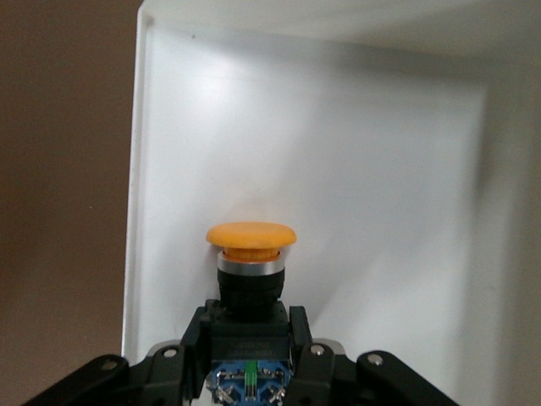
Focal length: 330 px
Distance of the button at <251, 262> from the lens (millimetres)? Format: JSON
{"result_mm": 130}
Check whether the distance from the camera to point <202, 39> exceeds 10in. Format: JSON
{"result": false}
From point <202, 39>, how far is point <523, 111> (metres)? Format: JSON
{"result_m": 0.170}
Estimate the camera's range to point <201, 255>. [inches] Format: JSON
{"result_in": 6.2}
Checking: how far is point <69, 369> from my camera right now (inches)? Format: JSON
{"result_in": 14.3}
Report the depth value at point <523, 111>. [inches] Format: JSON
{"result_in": 6.8}
